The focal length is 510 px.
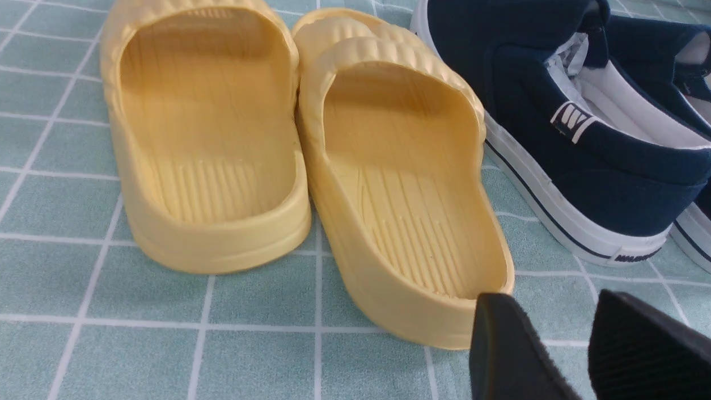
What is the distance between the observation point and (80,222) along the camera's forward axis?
233mm

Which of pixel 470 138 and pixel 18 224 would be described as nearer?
pixel 18 224

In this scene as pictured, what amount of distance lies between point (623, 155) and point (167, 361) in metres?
0.225

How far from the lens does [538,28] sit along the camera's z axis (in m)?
0.312

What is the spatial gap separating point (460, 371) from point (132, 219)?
0.153m

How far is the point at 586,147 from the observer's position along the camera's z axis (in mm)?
262

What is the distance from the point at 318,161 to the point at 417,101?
9.5cm

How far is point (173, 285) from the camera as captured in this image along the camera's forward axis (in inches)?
8.64

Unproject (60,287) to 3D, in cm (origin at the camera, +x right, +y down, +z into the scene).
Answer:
(-12.0, 3.6, 20.9)

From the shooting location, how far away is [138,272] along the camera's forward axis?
22.1 cm

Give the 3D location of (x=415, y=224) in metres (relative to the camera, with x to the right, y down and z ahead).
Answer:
(0.030, 0.012, 0.255)

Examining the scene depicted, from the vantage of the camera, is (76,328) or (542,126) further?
(542,126)

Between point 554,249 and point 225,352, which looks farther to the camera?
point 554,249

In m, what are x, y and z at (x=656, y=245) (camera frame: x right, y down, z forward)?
(0.163, 0.025, 0.277)

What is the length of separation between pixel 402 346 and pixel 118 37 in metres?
0.202

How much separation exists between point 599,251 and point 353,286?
0.141 meters

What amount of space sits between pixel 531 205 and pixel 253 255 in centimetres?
16.6

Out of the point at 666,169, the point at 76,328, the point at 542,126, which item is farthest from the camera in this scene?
the point at 542,126

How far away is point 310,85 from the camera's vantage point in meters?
0.259

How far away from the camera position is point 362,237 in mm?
218

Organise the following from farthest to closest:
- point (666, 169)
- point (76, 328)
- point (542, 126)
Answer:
1. point (542, 126)
2. point (666, 169)
3. point (76, 328)

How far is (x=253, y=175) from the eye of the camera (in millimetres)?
251

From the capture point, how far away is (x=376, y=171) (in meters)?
0.277
